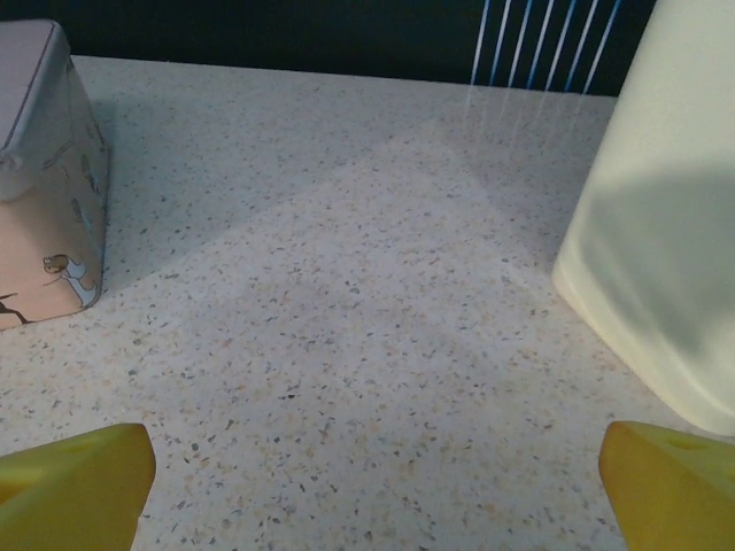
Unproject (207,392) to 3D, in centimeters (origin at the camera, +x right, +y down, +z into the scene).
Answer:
(-7.2, 5.0, 19.9)

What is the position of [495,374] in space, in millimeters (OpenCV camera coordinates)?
(59, 44, 209)

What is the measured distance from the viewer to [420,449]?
184 millimetres

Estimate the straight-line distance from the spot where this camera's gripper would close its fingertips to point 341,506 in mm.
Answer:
91

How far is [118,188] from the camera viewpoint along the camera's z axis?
301 millimetres

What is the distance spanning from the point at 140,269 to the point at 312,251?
96mm

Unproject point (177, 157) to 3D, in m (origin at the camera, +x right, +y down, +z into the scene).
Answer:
(-0.141, -0.090, 0.329)

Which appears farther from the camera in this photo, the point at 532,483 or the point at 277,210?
the point at 277,210

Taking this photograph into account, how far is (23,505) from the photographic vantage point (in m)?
0.063

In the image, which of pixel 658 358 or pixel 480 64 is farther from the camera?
pixel 480 64

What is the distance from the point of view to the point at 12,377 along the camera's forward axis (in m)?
0.201

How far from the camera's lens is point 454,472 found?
0.582 ft

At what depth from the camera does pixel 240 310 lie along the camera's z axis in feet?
0.760

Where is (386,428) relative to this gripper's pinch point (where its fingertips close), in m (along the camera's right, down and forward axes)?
(0.006, 0.028, 0.097)

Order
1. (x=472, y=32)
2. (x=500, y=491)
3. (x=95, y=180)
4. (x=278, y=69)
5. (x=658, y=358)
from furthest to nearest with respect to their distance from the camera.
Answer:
(x=278, y=69) → (x=472, y=32) → (x=95, y=180) → (x=658, y=358) → (x=500, y=491)

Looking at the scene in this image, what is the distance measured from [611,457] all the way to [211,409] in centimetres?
15.7

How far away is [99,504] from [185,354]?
140 mm

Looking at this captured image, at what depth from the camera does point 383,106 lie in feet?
1.294

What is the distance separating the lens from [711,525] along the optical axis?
6.5 cm

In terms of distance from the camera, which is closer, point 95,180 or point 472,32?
point 95,180

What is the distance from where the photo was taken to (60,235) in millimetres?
205

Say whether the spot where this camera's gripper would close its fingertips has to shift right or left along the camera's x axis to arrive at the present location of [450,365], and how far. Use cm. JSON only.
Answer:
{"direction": "right", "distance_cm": 3.7}

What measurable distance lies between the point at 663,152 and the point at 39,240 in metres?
0.258

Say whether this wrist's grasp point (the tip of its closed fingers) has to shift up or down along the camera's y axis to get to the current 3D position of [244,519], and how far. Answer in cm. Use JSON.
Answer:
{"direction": "down", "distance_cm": 5.3}

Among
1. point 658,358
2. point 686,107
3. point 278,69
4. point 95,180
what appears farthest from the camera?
point 278,69
